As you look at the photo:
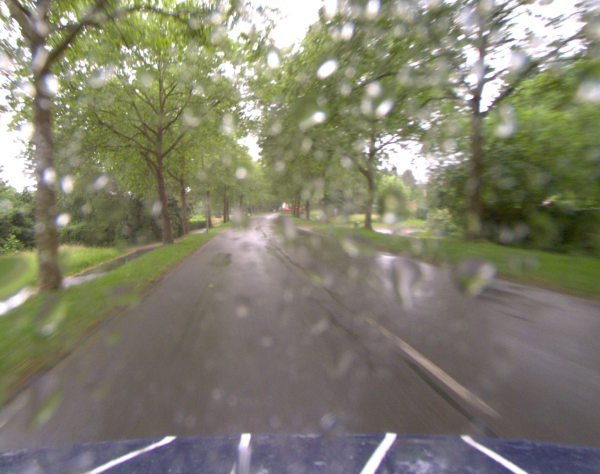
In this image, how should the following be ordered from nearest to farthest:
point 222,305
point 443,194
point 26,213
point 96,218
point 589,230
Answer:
point 222,305 < point 589,230 < point 443,194 < point 26,213 < point 96,218

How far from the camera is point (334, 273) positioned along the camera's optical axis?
1149 centimetres

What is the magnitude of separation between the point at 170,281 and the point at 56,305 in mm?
3430

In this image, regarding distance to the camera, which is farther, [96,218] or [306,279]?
[96,218]

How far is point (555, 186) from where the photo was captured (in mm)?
23251

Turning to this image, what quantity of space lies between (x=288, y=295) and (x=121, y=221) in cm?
3853

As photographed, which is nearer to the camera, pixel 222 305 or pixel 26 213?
pixel 222 305

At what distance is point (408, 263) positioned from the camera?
14775mm

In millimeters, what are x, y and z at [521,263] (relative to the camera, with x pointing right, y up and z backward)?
(5132, -597, -10991)

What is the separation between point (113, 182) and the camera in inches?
1610

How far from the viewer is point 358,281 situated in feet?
33.3

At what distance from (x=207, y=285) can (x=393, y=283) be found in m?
4.34

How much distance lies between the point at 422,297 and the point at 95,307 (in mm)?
5998

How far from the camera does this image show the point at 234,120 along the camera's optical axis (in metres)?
26.3

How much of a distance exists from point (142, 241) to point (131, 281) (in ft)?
121

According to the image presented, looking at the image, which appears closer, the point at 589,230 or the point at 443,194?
the point at 589,230

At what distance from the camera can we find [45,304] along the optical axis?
26.6 ft

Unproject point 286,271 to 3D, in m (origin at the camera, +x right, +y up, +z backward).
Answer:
(-0.50, -0.97, -12.26)

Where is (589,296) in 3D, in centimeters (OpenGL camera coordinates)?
(462, -95, -772)

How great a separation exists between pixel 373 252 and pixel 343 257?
2.04 meters

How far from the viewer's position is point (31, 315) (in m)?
7.24

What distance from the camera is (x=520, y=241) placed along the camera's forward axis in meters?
25.2

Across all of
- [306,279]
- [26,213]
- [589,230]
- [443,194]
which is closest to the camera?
[306,279]
